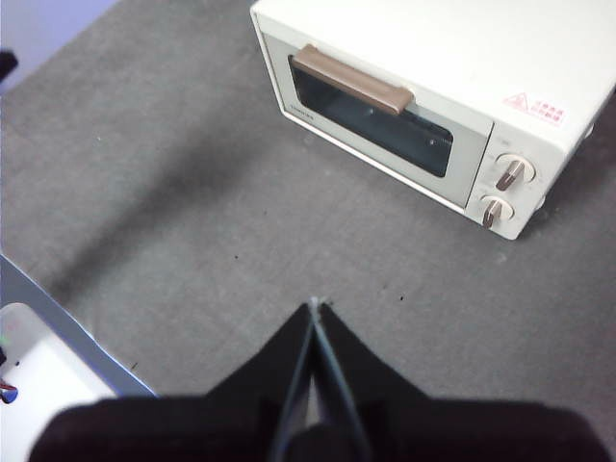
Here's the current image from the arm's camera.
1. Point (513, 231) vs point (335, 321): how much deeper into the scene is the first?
by 37.9cm
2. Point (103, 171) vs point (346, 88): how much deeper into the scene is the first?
by 22.7cm
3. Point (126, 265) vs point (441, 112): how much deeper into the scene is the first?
by 17.3cm
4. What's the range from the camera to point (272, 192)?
60.7cm from the camera.
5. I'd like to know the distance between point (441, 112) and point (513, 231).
Looks like 17.4cm.
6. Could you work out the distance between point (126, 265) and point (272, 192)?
~21.9cm
